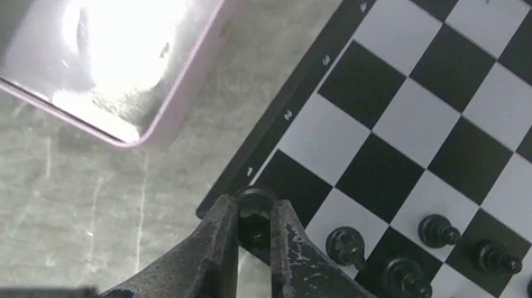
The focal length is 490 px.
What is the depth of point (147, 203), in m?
0.235
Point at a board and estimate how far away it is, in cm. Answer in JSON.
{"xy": [505, 98], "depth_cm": 23.3}
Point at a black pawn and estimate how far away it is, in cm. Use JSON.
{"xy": [492, 259], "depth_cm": 22.4}
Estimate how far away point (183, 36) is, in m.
0.240
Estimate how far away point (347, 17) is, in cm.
23.1
